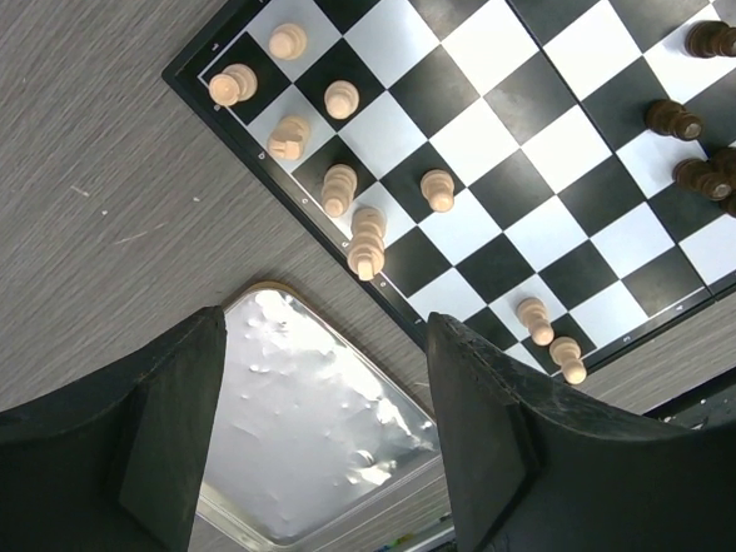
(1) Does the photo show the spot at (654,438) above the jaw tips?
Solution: no
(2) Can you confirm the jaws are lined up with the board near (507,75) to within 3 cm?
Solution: no
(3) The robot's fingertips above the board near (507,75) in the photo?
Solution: no
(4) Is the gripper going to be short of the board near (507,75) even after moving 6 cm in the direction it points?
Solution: yes
